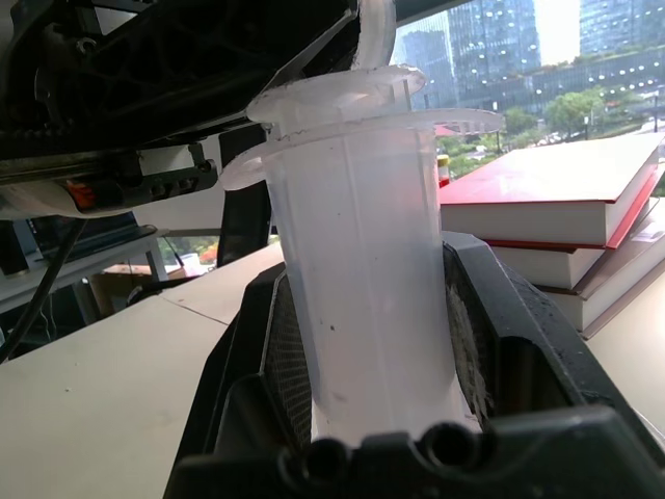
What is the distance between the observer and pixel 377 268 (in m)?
0.08

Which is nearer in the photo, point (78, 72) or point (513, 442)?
point (513, 442)

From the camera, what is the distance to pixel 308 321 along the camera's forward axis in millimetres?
85

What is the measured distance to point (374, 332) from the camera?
0.08 meters

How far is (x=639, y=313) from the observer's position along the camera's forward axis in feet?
1.14

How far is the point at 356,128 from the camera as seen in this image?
70 mm

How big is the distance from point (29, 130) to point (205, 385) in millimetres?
75

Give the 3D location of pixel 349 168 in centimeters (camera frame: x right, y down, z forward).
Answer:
(0.4, -1.4, 7.2)

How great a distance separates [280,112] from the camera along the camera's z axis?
0.251ft

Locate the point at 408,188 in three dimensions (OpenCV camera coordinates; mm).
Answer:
(15, -11, 75)

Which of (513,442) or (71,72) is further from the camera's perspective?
(71,72)

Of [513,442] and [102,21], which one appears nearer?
[513,442]

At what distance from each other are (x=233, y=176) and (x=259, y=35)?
0.03m

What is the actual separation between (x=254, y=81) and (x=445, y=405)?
0.249ft

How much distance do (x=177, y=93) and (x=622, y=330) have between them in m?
0.38

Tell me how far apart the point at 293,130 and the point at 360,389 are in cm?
5.4

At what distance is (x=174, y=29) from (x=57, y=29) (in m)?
0.04

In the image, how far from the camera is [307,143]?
73 mm

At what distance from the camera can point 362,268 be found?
0.08 m

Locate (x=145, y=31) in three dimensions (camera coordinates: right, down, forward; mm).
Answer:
(-35, -42, 78)

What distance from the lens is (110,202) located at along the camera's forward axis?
0.389 ft
